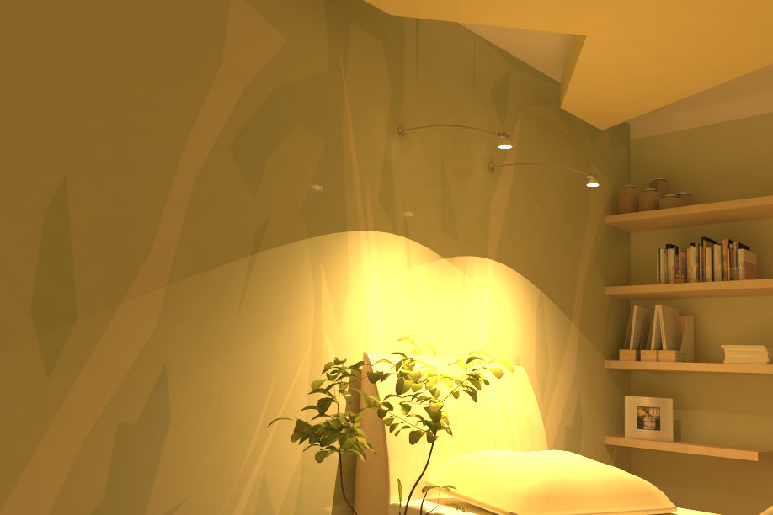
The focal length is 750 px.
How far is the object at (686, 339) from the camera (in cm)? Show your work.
Edges: (680, 316), (679, 362)
Real size ≈ 24.1 cm
Size in the image = √((680 - 679)² + (362 - 316)²) = 46 px
Depth = focal length · real size / size in the image = 750 · 24.1 / 46 = 392.9 cm
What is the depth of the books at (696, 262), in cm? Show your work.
Edges: (695, 242), (694, 282)
Real size ≈ 20.5 cm
Size in the image = √((695 - 694)² + (282 - 242)²) = 40 px
Depth = focal length · real size / size in the image = 750 · 20.5 / 40 = 384.4 cm
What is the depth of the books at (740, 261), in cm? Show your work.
Edges: (741, 243), (741, 280)
Real size ≈ 18.7 cm
Size in the image = 280 - 243 = 37 px
Depth = focal length · real size / size in the image = 750 · 18.7 / 37 = 379.1 cm
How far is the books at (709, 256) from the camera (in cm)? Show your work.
Edges: (708, 237), (709, 281)
Real size ≈ 23.0 cm
Size in the image = √((709 - 708)² + (281 - 237)²) = 44 px
Depth = focal length · real size / size in the image = 750 · 23.0 / 44 = 392.0 cm
